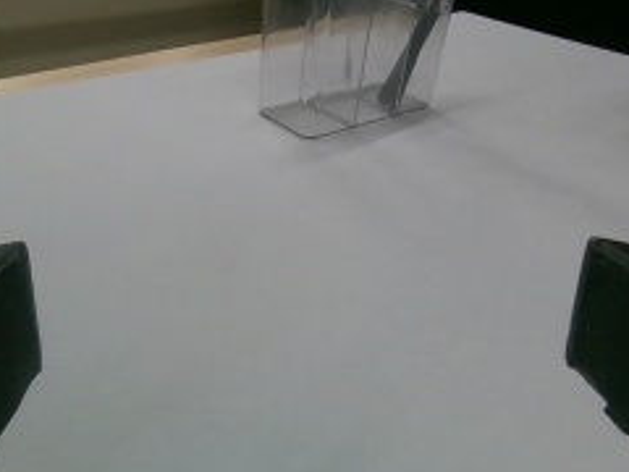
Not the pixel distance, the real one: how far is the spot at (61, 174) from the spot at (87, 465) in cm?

19.2 cm

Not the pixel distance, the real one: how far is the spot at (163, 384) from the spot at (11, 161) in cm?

19.6 cm

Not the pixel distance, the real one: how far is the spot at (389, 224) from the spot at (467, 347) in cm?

8.9 cm

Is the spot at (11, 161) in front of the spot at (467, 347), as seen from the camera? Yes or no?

no

